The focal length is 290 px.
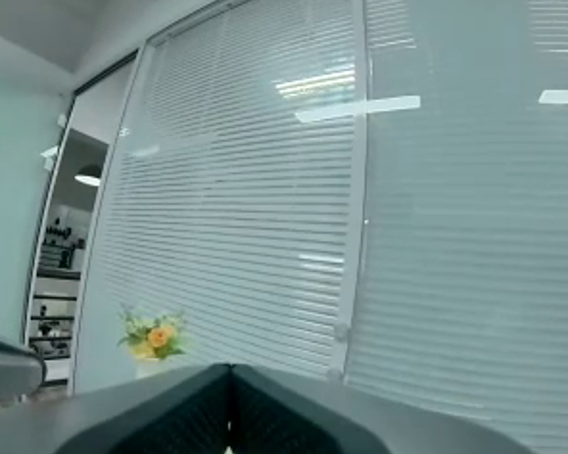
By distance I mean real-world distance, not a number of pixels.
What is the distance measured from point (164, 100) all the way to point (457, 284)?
1.162 m

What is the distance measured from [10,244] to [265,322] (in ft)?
6.058

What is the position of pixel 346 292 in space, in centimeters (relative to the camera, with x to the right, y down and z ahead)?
(12.8, 13.2, 58.8)

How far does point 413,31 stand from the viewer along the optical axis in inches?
24.95

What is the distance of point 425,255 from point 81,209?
2278mm

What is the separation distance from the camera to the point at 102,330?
3.084 ft

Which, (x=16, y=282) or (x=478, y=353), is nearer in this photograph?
(x=478, y=353)

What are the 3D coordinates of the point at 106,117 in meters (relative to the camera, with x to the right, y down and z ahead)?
(-1.335, -0.858, 1.877)

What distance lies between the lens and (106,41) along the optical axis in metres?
1.528

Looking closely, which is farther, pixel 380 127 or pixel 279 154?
pixel 279 154

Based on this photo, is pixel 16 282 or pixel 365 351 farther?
pixel 16 282

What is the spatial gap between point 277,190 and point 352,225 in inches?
8.52

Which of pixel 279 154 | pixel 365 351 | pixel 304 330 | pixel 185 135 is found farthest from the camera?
pixel 185 135

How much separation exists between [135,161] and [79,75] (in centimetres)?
130.7

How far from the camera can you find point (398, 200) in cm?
58.5

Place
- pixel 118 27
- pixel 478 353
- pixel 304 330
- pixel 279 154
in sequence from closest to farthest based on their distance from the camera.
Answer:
pixel 478 353
pixel 304 330
pixel 279 154
pixel 118 27

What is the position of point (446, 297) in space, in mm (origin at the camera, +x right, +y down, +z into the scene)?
(300, 128, 508)

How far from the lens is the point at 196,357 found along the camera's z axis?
72.9 cm

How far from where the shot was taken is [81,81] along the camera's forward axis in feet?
5.167

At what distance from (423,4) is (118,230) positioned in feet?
4.079

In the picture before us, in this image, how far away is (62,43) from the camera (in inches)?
63.25

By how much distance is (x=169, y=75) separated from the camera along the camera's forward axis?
1.093 meters

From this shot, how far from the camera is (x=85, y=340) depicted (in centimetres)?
98.4
